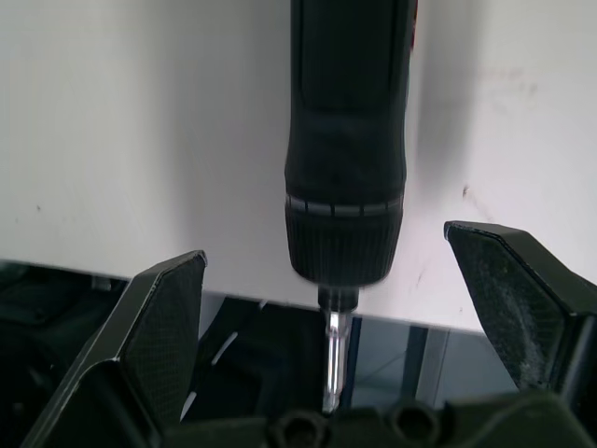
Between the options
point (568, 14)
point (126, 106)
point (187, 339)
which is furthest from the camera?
point (126, 106)

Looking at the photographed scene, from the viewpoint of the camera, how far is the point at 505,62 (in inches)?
4.40

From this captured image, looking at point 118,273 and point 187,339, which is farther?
point 118,273

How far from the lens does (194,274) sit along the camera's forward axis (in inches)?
3.82

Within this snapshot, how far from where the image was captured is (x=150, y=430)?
0.204 ft

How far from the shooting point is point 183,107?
145 millimetres

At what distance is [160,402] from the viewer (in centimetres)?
6.7

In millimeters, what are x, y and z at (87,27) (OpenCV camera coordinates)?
(-85, -78, 143)

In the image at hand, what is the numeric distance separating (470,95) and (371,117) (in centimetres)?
4.6

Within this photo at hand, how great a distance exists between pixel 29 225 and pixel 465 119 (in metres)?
0.21

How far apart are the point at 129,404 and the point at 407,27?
0.332ft

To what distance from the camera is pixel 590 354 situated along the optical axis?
58 mm

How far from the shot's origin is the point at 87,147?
0.16m

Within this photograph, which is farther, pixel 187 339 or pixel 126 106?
pixel 126 106

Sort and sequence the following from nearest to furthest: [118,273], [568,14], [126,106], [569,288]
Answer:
[569,288] → [568,14] → [126,106] → [118,273]

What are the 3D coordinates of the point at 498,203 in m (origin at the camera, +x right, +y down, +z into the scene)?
(0.069, -0.006, 0.125)

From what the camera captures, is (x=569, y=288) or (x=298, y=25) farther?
(x=298, y=25)

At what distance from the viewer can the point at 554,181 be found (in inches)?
4.68

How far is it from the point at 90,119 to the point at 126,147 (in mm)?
20

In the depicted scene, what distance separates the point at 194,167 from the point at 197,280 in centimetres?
6.9

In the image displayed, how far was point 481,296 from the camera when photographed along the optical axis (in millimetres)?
86

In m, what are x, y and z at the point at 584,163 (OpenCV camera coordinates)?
(0.092, -0.019, 0.115)

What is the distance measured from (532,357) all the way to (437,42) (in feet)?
0.31
